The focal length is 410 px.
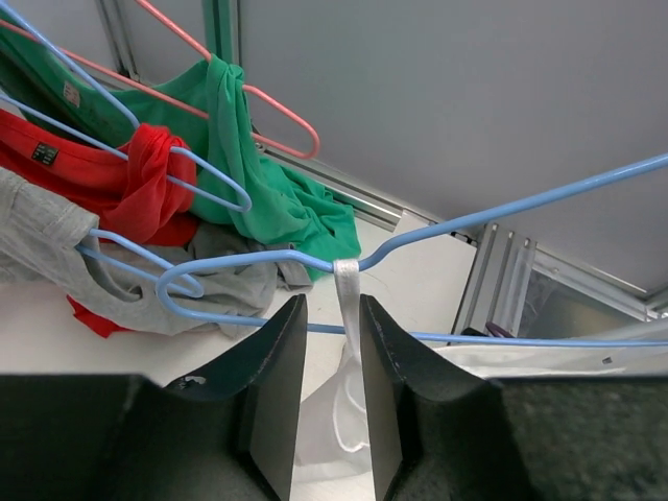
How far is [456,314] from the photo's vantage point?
60.3cm

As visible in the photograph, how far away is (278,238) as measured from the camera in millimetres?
522

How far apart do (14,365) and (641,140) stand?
0.783 metres

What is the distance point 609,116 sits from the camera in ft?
1.561

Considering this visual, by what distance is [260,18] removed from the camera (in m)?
0.561

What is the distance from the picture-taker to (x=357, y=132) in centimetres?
65.2

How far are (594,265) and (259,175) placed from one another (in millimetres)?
603

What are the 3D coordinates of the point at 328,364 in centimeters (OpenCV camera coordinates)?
(-1.1, 14.0, 53.3)

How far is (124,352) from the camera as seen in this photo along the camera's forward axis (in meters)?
0.499

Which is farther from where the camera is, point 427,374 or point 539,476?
point 427,374

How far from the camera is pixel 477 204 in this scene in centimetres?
67.3

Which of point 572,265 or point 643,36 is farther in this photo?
point 572,265

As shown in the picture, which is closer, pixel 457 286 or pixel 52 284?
pixel 52 284

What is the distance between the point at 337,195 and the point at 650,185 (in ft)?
1.384

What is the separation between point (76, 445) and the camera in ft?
0.101

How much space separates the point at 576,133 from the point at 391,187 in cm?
29.2

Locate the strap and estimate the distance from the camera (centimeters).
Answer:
[349, 286], 14.5 centimeters

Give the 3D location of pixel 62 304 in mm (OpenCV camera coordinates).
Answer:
(-349, 60, 515)
